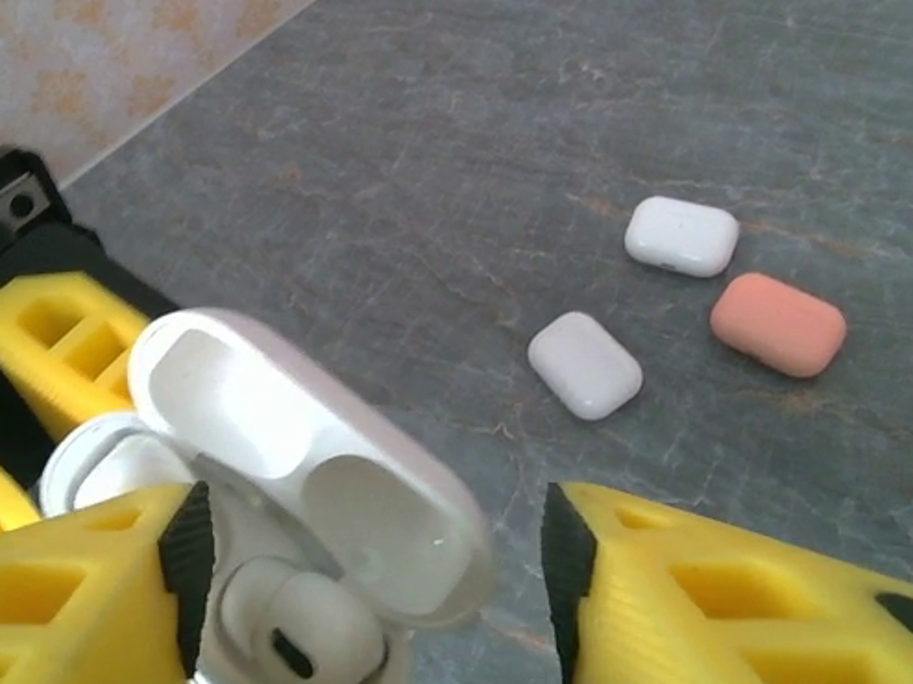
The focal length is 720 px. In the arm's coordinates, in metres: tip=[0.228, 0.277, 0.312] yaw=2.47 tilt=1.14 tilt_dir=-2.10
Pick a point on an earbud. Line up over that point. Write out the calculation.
Earbud: pixel (294, 629)
Going straight down, the gripper lands at: (389, 527)
Offset right in the image ≈ -0.013 m
Offset up in the image ≈ -0.012 m
Image right, in the arm's axes = (cos(yaw), sin(yaw)) = (cos(2.47), sin(2.47)) = (-0.783, 0.622)
Image up, in the arm's axes = (-sin(yaw), cos(yaw)) = (-0.622, -0.783)
Move = offset right × image right + offset up × image up = -0.013 × (-0.783, 0.622) + (-0.012) × (-0.622, -0.783) = (0.018, 0.001) m
Goal = tip + move = (0.228, 0.277) + (0.018, 0.001) = (0.246, 0.278) m
Distance to move = √(0.018² + 0.001²) = 0.018 m
Lined up to begin with (within 0.02 m)? 0.018 < 0.02, so yes
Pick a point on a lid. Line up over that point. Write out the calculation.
Lid: pixel (331, 453)
Going straight down, the gripper lands at: (389, 527)
Offset right in the image ≈ -0.006 m
Offset up in the image ≈ 0.008 m
Image right, in the arm's axes = (cos(yaw), sin(yaw)) = (cos(2.47), sin(2.47)) = (-0.783, 0.622)
Image up, in the arm's axes = (-sin(yaw), cos(yaw)) = (-0.622, -0.783)
Move = offset right × image right + offset up × image up = -0.006 × (-0.783, 0.622) + 0.008 × (-0.622, -0.783) = (0.000, -0.010) m
Goal = tip + move = (0.228, 0.277) + (0.000, -0.010) = (0.228, 0.267) m
Distance to move = √(0.000² + (-0.010)²) = 0.010 m
Lined up to begin with (within 0.02 m)? 0.010 < 0.02, so yes
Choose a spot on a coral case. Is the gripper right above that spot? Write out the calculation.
Coral case: pixel (779, 324)
Going straight down, the gripper lands at: (389, 527)
Offset right in the image ≈ 0.131 m
Offset up in the image ≈ 0.168 m
Image right, in the arm's axes = (cos(yaw), sin(yaw)) = (cos(2.47), sin(2.47)) = (-0.783, 0.622)
Image up, in the arm's axes = (-sin(yaw), cos(yaw)) = (-0.622, -0.783)
Move = offset right × image right + offset up × image up = 0.131 × (-0.783, 0.622) + 0.168 × (-0.622, -0.783) = (-0.207, -0.050) m
Goal = tip + move = (0.228, 0.277) + (-0.207, -0.050) = (0.021, 0.227) m
Distance to move = √((-0.207)² + (-0.050)²) = 0.213 m
Lined up (within 0.02 m)? 0.213 ≥ 0.02, so no
